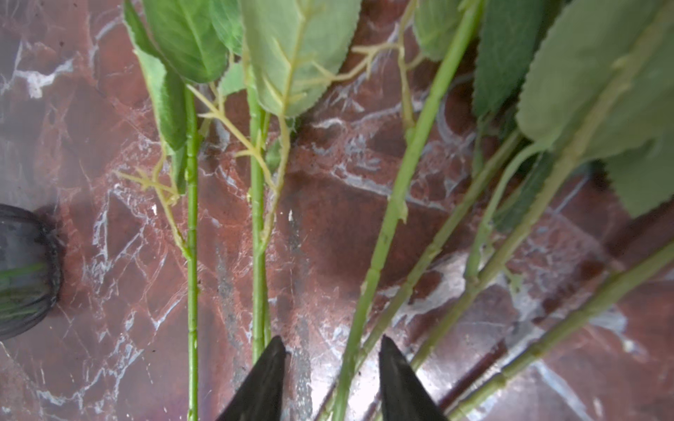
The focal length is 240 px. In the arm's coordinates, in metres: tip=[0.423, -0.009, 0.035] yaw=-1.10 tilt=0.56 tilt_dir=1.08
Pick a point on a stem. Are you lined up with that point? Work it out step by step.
Stem: at (471, 16)
Going straight down, the gripper lands at: (348, 318)
Error right in the picture ≈ 0.046 m
Error up in the picture ≈ 0.106 m
Picture right, in the arm's axes = (cos(yaw), sin(yaw)) = (cos(-1.10), sin(-1.10)) = (0.454, -0.891)
Picture up, in the arm's axes = (-sin(yaw), cos(yaw)) = (0.891, 0.454)
Move = error right × picture right + error up × picture up = 0.046 × (0.454, -0.891) + 0.106 × (0.891, 0.454) = (0.115, 0.007) m
Target = tip + move = (0.423, -0.009) + (0.115, 0.007) = (0.538, -0.002) m
Length of the move = √(0.115² + 0.007²) = 0.115 m
Lined up (within 0.02 m)? 0.115 ≥ 0.02, so no
